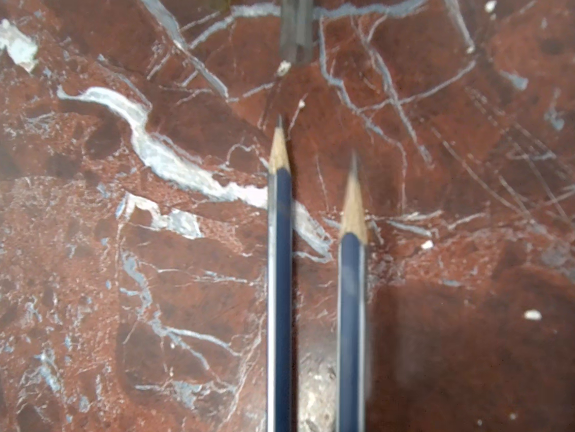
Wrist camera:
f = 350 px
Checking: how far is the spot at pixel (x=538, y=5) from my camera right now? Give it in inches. 3.4 in
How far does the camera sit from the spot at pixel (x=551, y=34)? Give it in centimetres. 8.3 cm
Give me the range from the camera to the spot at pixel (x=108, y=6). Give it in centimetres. 15.1 cm
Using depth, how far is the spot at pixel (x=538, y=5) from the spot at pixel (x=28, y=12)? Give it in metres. 0.190 m
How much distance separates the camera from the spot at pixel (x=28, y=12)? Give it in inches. 6.7 in
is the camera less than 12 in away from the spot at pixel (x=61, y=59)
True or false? true
